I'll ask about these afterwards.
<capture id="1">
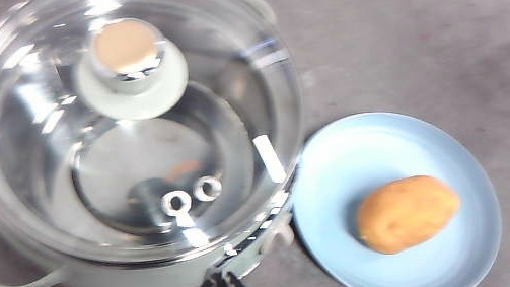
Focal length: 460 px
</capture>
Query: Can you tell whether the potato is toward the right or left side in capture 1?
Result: right
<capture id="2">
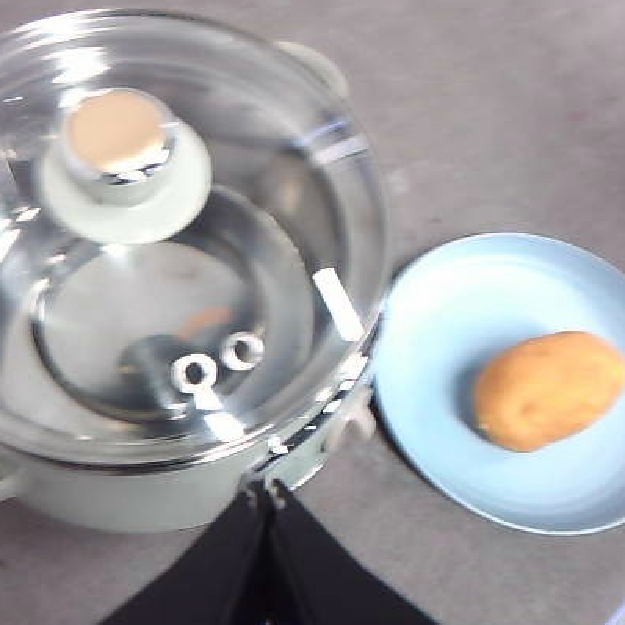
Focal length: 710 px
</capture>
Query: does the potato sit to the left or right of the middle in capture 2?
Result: right
